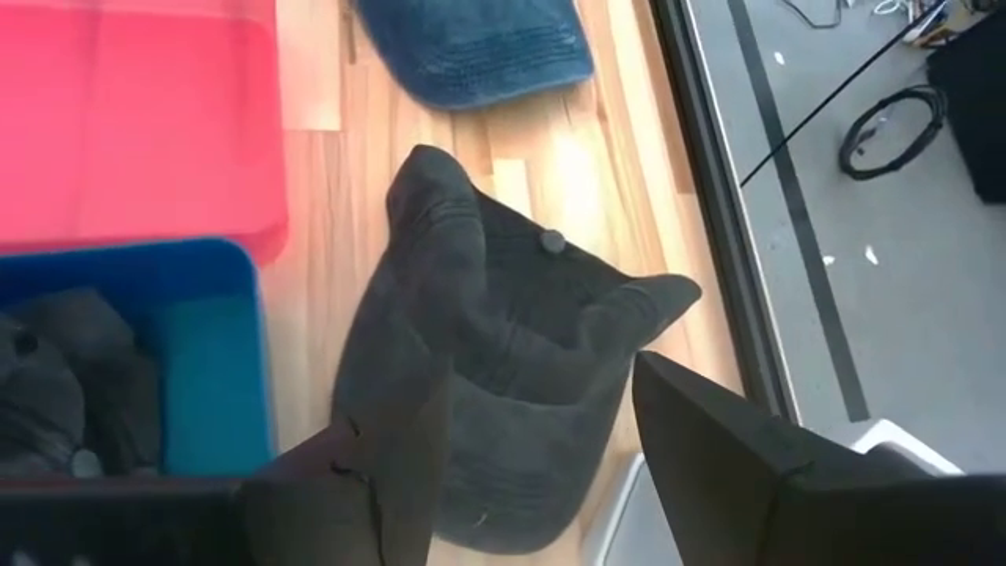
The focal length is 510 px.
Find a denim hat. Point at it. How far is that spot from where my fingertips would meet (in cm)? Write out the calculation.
Where the fingertips would meet: at (549, 371), depth ~ 10.9 cm
Denim hat: at (473, 52), depth ~ 33.8 cm
Ahead = object depth - fingertip depth = 33.8 - 10.9 = 22.9 cm
Right of the fingertips ~ -2.8 cm
Down from the fingertips ~ -17.4 cm
Distance = sqrt(ahead**2 + right**2 + down**2) = sqrt(22.9**2 + (-2.8)**2 + (-17.4)**2) = 28.9 cm
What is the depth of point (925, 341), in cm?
151.4
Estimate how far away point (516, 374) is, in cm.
25.8
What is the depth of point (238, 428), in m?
0.265
